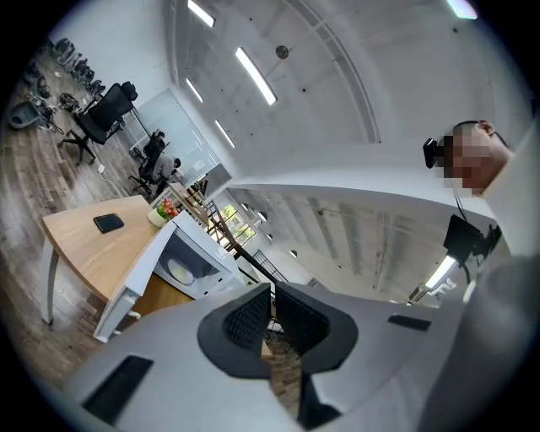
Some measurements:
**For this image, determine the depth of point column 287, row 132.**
2.92 metres

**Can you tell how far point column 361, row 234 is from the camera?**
3.24 metres

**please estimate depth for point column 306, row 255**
6.22 metres

